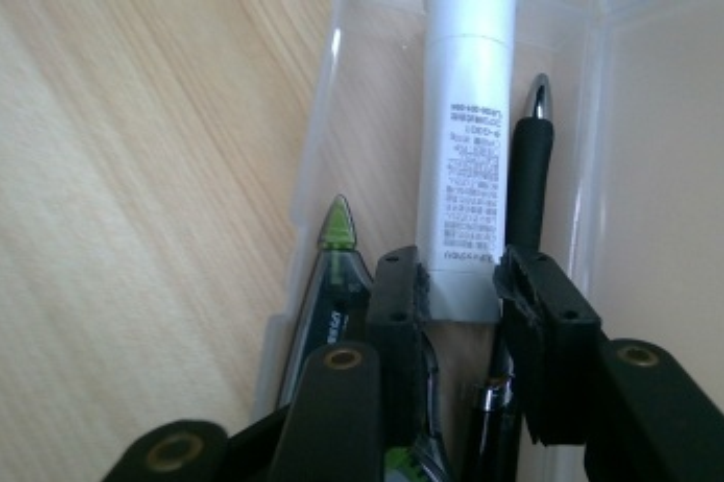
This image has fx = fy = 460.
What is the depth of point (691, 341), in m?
0.14
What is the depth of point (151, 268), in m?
0.11
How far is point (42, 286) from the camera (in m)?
0.11
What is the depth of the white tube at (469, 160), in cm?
9.3
